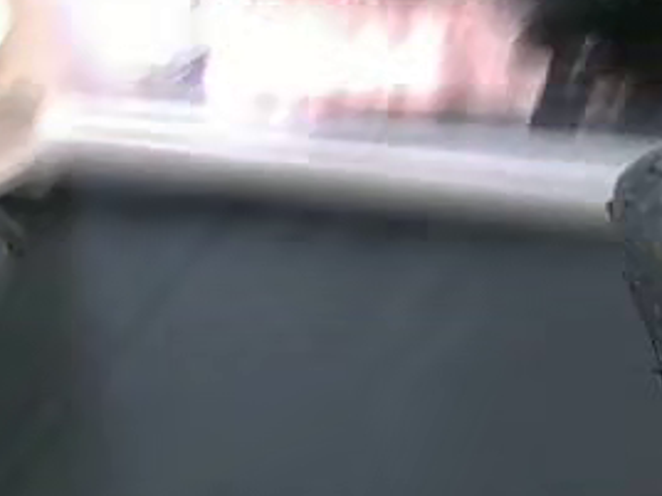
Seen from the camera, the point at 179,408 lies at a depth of 0.404 m.
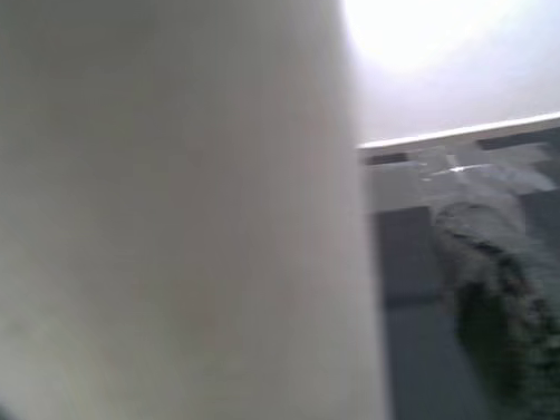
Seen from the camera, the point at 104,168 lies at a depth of 0.069 m.
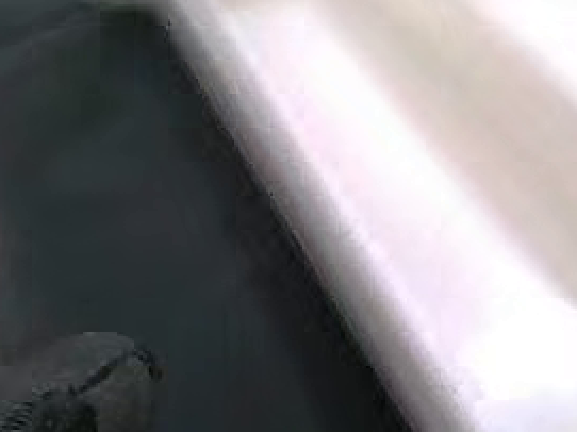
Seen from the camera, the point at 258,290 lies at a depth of 0.212 m.
